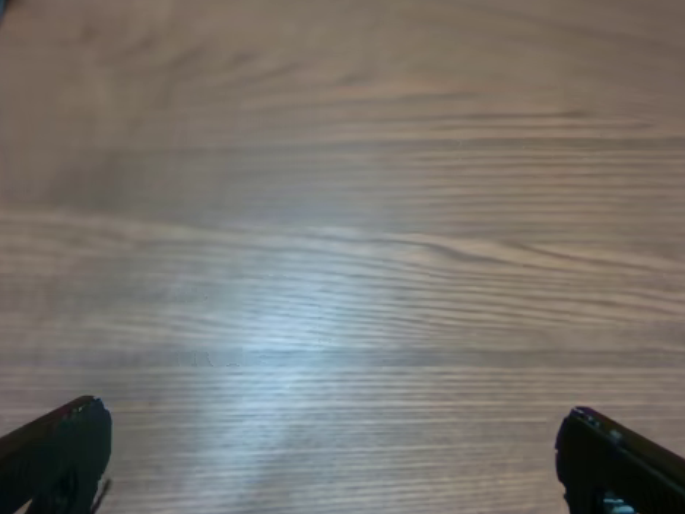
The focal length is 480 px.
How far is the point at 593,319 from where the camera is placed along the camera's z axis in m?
0.326

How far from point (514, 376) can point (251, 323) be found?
16.5 centimetres

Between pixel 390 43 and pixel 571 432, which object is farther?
pixel 390 43

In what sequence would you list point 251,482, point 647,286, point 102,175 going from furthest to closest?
point 647,286 > point 102,175 > point 251,482

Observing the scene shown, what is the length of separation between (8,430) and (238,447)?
10.3 cm

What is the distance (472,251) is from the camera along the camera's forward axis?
1.025ft

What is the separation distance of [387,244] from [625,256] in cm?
19.2

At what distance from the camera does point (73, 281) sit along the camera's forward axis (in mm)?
235

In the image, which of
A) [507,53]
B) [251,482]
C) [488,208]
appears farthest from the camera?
[507,53]

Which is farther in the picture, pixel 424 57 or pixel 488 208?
pixel 424 57

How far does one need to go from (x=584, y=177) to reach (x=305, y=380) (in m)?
0.266

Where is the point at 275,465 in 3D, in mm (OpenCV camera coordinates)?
(-34, 105, 237)

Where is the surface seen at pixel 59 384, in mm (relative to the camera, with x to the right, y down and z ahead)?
(-133, 60, 219)

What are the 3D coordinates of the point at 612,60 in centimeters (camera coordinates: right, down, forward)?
(24.0, -17.4, 41.9)

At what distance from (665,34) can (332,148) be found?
1.251 feet

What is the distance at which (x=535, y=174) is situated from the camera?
0.350 meters

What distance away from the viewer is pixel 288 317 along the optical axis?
0.263 metres

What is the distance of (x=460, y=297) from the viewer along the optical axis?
30.0 centimetres

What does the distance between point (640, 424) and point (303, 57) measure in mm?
331

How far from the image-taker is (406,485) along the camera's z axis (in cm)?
25.4

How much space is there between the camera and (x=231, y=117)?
29.0 cm

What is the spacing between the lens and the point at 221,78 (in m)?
0.296

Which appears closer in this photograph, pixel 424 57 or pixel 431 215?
pixel 431 215
